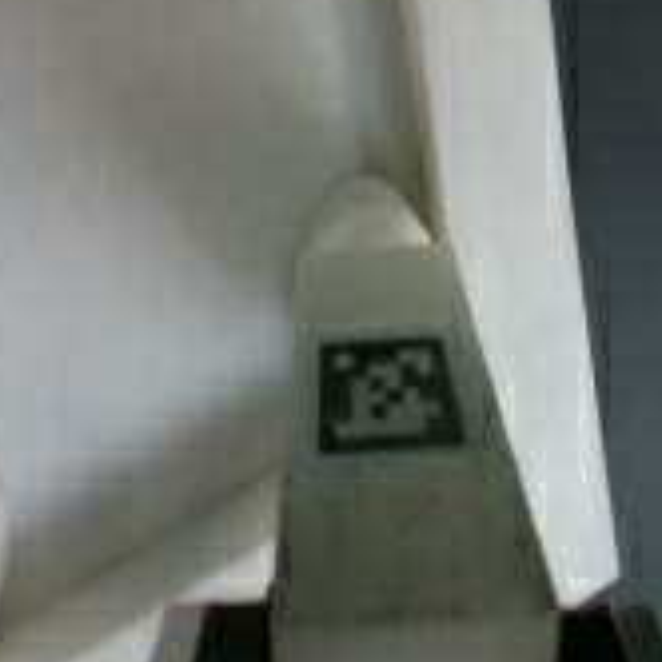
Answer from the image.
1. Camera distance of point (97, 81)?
0.155 meters
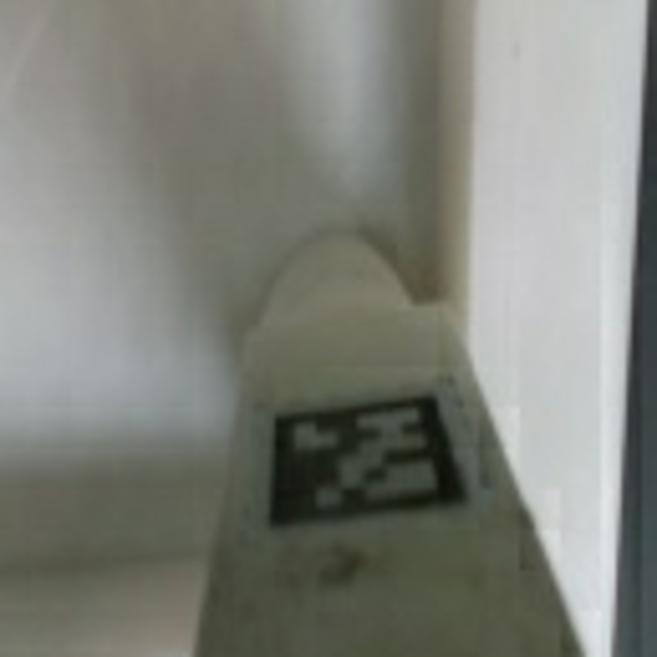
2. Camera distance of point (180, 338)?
0.152 meters
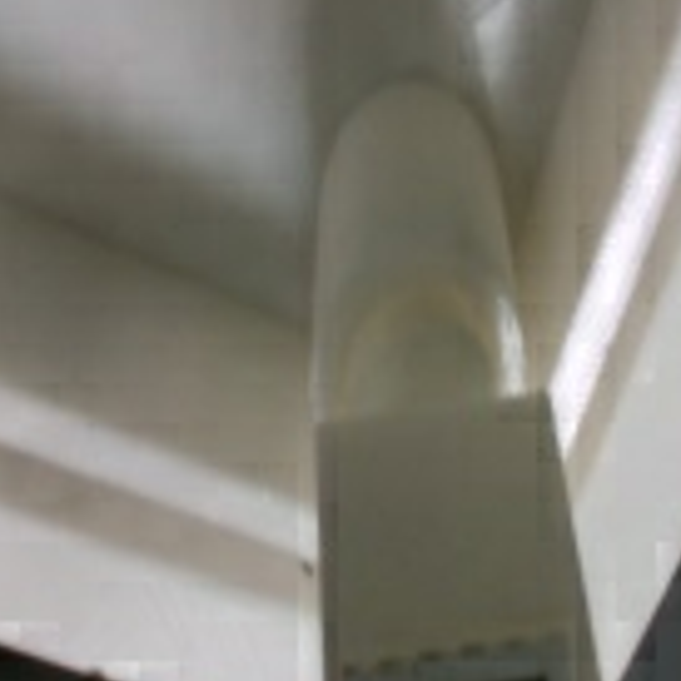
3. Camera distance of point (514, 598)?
0.080 meters
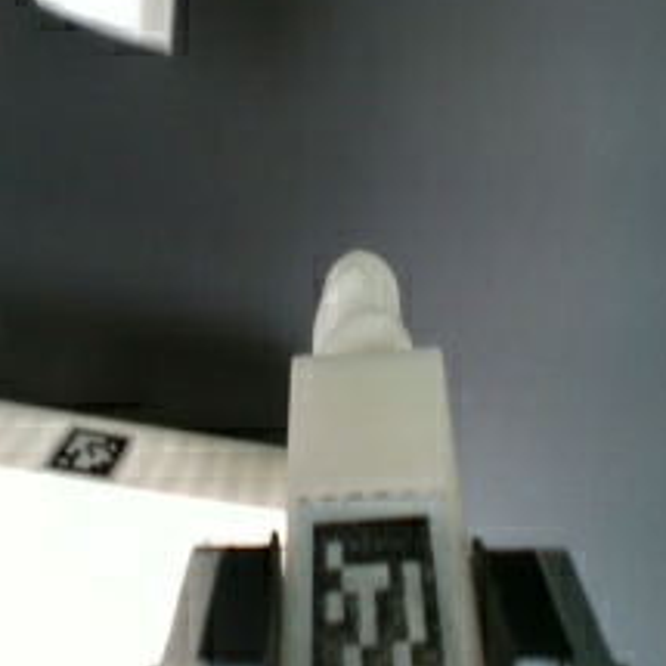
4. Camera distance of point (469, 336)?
0.186 meters
